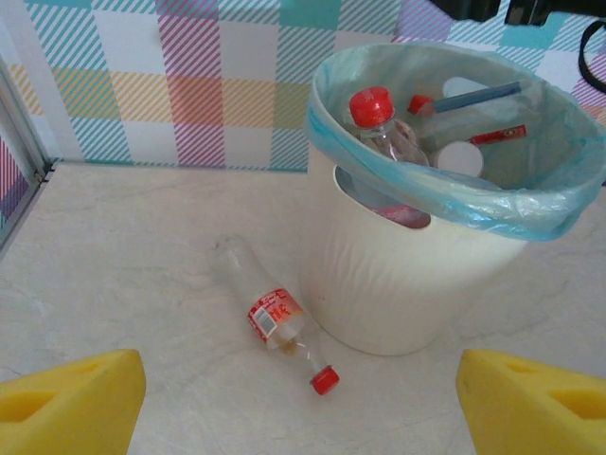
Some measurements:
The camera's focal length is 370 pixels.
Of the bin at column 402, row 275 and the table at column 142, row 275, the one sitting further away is the table.
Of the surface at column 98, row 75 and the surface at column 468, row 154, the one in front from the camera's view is the surface at column 468, row 154.
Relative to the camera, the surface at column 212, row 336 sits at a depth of 475 mm.
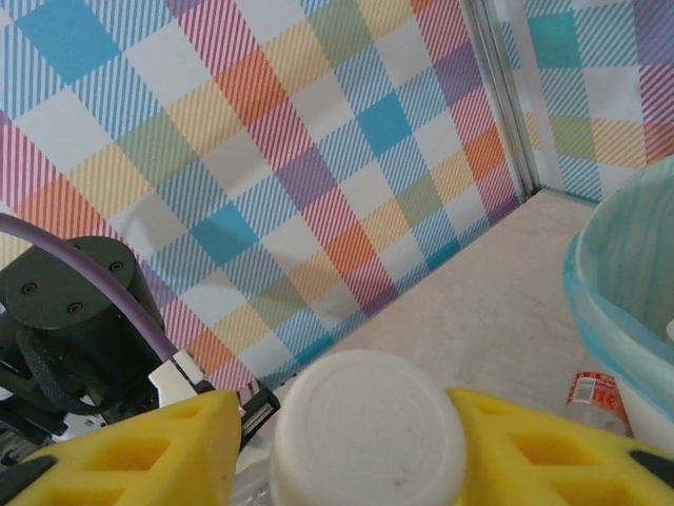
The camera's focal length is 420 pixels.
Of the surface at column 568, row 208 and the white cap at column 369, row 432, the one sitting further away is the surface at column 568, row 208.
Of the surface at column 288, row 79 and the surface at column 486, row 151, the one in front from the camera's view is the surface at column 288, row 79.
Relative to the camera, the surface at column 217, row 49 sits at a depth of 613 mm.
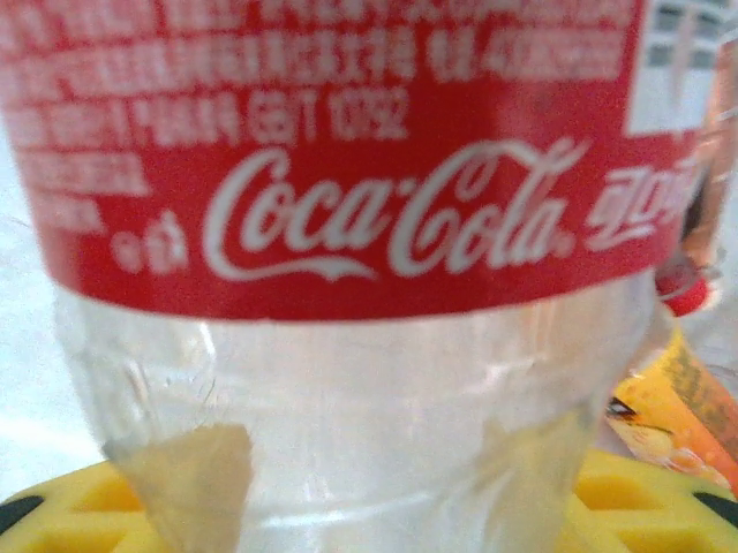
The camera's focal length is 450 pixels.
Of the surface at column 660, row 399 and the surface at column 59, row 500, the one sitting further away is the surface at column 660, row 399.
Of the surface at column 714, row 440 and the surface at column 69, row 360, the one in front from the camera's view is the surface at column 69, row 360.
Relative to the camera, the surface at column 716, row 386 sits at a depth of 223 mm.
